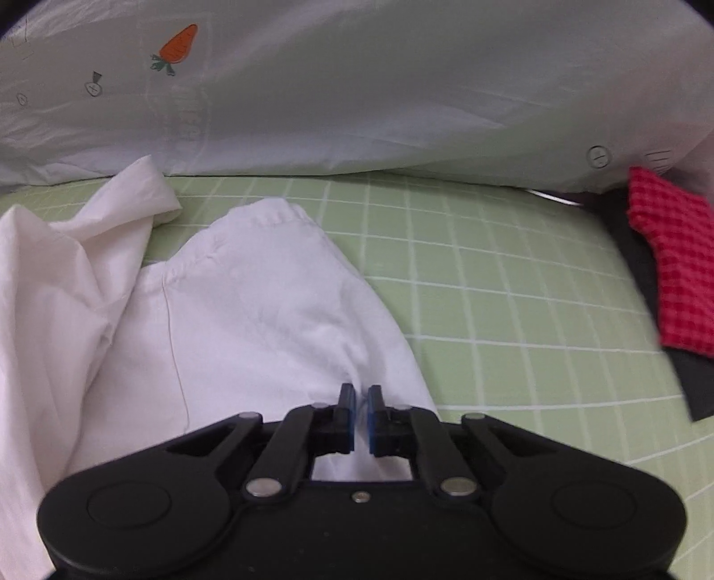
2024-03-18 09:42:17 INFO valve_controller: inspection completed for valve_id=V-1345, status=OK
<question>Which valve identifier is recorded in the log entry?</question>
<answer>V-1345</answer>
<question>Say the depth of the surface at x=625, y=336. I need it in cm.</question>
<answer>21.1</answer>
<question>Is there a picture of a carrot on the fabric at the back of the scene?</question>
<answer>Yes, there is.</answer>
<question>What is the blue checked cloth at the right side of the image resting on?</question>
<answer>The checked cloth at the right is red rather than blue, and it rests on something black.</answer>
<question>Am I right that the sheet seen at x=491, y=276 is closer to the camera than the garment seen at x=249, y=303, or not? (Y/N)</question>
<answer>N</answer>
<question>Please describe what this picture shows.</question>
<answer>A black gripper is positioned over white fabric lying on a green surface with a white grid pattern, with a pale printed cloth behind and a red checked cloth on a black item to the right.</answer>
